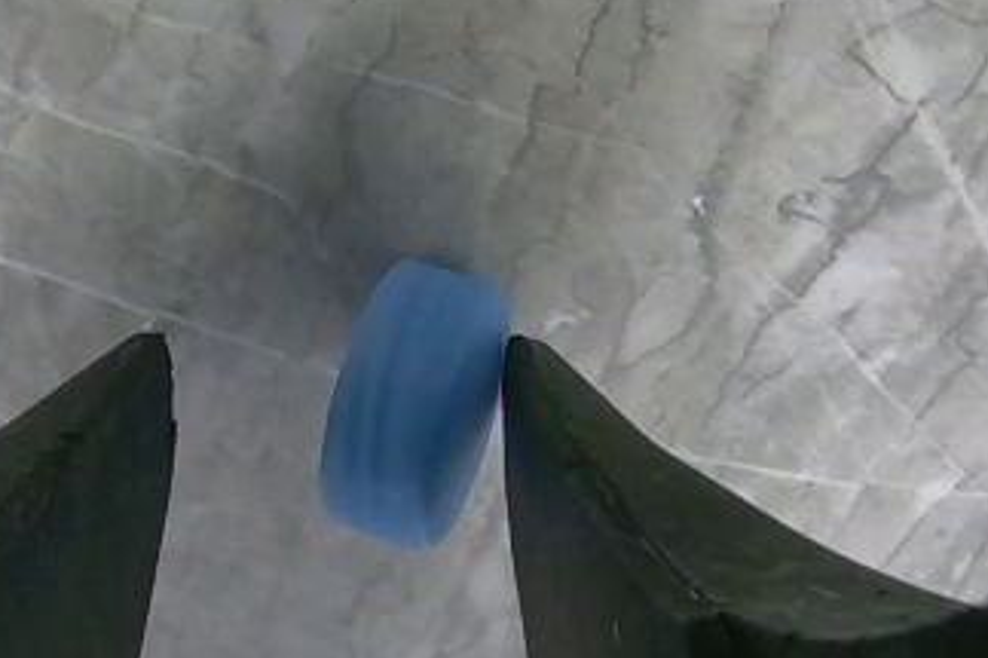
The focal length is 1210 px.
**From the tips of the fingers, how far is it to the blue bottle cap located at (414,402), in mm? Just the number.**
15

